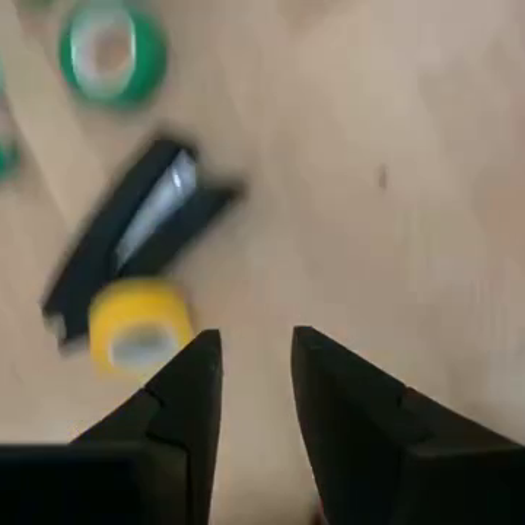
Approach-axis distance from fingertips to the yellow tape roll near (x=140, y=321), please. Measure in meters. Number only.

0.141

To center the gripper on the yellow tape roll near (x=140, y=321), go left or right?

left

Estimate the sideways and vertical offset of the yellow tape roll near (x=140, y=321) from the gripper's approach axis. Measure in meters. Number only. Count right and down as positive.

[-0.049, 0.067]

